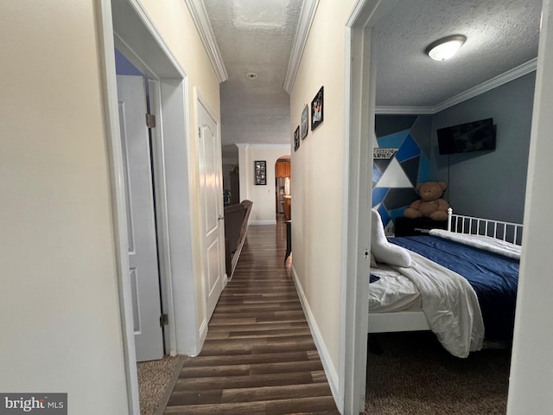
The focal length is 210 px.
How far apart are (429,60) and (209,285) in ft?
11.1

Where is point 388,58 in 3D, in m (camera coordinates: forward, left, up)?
(2.37, -1.24, 1.65)

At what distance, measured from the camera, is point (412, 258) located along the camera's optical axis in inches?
72.2

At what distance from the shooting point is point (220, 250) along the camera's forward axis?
2529mm

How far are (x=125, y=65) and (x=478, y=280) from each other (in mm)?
2823

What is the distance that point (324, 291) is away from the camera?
150 cm

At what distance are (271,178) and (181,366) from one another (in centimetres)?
569

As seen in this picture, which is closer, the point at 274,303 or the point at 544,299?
the point at 544,299

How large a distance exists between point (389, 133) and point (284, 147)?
3.30 meters

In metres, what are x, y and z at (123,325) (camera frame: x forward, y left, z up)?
(0.79, 0.56, -0.44)

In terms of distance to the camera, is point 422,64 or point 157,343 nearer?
point 157,343

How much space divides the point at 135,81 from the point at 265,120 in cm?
314

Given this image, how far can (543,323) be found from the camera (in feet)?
1.18

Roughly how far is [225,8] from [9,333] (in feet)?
6.96

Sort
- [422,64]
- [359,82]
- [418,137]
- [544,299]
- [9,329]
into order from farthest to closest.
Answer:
[418,137]
[422,64]
[359,82]
[9,329]
[544,299]

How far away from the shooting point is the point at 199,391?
1.32 m

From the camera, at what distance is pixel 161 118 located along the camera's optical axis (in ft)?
4.66

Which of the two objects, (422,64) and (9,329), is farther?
(422,64)

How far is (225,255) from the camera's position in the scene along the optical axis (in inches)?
111

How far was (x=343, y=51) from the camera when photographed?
1.09m

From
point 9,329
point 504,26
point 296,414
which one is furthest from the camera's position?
point 504,26

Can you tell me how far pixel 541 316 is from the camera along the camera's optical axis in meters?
0.36

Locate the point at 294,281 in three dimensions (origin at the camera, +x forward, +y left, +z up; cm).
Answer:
(279, -23, -96)
